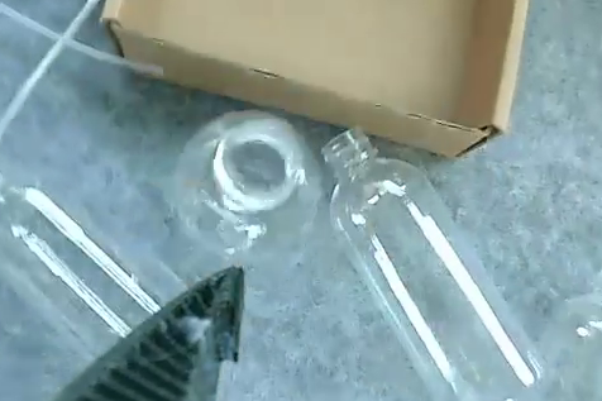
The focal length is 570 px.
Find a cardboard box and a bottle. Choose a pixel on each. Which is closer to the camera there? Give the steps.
Cardboard box: at (364, 3), depth ≈ 26.3 cm
Bottle: at (471, 356), depth ≈ 23.2 cm
Depths: 23.2 < 26.3
Closer: bottle
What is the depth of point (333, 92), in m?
0.211
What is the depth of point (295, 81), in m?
0.209
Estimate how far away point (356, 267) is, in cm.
23.5
